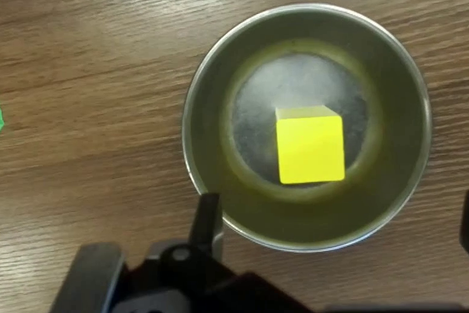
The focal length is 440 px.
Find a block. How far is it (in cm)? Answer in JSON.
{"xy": [310, 151], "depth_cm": 18.5}
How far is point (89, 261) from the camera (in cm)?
10.6
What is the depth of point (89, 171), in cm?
27.5
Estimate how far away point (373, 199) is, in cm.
23.5
